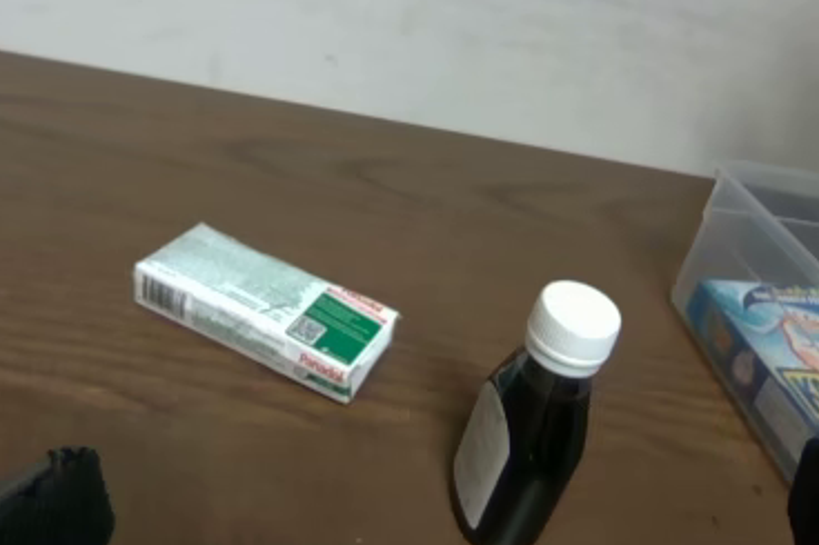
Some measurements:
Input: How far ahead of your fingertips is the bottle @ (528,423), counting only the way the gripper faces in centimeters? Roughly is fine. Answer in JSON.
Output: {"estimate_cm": 13}
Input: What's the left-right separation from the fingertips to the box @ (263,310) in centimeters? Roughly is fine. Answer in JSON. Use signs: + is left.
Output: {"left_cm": 8}
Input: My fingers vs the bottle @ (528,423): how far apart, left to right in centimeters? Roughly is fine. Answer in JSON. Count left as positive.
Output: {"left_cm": -4}
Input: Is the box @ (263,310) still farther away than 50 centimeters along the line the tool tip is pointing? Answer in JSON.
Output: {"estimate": false}
